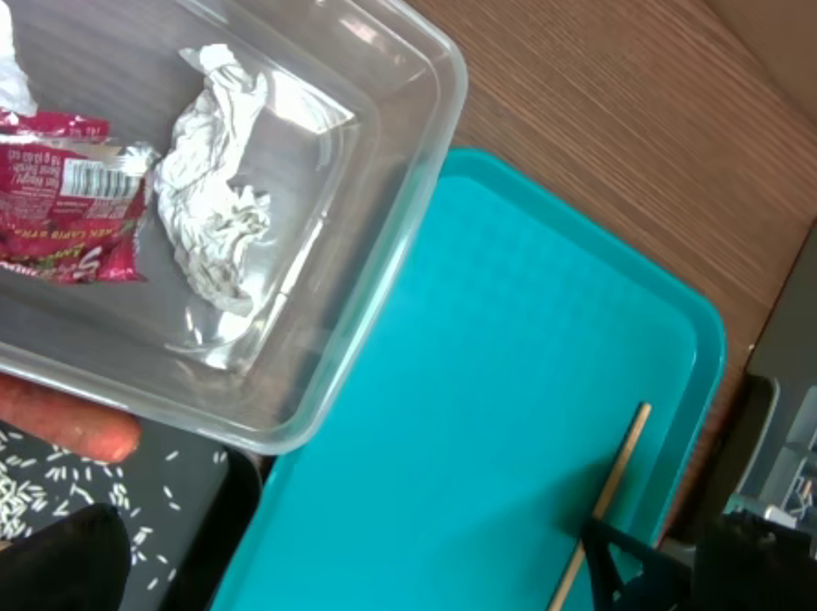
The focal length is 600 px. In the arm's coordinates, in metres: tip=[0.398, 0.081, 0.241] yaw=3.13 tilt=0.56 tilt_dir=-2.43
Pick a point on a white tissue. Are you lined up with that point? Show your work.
White tissue: at (213, 213)
Going straight down, the gripper lands at: (212, 347)
Error right in the image ≈ -0.001 m
Error up in the image ≈ 0.068 m
Image right, in the arm's axes = (cos(yaw), sin(yaw)) = (cos(3.13), sin(3.13)) = (-1.000, 0.012)
Image up, in the arm's axes = (-sin(yaw), cos(yaw)) = (-0.012, -1.000)
Move = error right × image right + error up × image up = -0.001 × (-1.000, 0.012) + 0.068 × (-0.012, -1.000) = (0.000, -0.068) m
Target = tip + move = (0.398, 0.081) + (0.000, -0.068) = (0.398, 0.013) m
Length of the move = √(0.000² + (-0.068)²) = 0.068 m
Lined up (within 0.02 m)? 0.068 ≥ 0.02, so no
